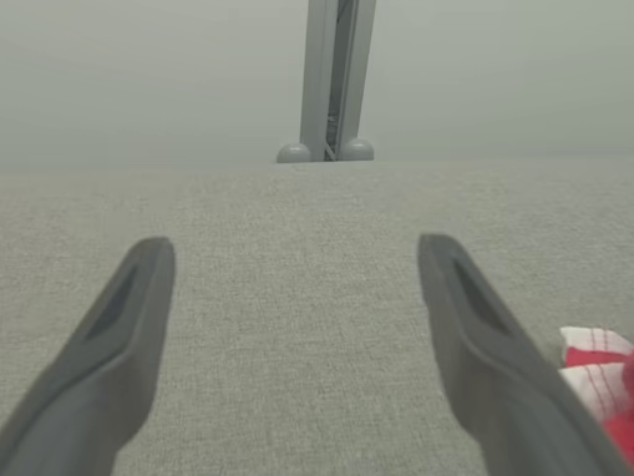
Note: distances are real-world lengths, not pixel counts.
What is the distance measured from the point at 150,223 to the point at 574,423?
0.951 feet

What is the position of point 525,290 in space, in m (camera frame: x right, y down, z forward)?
(0.099, 0.025, 0.295)

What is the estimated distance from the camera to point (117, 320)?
0.277 feet

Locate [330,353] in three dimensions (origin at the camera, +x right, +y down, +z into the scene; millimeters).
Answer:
(5, 47, 253)

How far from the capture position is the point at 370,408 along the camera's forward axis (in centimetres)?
23.1

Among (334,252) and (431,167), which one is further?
(431,167)

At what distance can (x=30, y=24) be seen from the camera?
57.8 cm

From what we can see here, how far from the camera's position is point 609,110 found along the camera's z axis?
0.735 meters

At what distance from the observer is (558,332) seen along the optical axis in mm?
270

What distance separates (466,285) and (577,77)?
2.302 feet

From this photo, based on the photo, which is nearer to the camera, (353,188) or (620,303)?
(620,303)

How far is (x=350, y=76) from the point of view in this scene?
0.675 metres

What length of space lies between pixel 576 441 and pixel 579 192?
14.11 inches

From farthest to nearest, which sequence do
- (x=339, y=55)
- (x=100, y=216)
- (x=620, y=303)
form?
1. (x=339, y=55)
2. (x=100, y=216)
3. (x=620, y=303)

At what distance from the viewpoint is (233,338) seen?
0.257 meters

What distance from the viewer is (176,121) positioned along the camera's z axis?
2.170 feet

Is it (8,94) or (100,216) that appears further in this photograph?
(8,94)

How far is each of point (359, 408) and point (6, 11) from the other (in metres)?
0.539

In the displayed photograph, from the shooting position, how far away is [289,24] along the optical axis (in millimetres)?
619

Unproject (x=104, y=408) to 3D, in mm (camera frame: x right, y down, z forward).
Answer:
(-27, 21, 77)

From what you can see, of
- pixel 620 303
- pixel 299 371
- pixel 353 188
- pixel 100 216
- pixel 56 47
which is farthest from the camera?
pixel 56 47

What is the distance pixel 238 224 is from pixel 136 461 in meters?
0.152

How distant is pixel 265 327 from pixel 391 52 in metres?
0.480
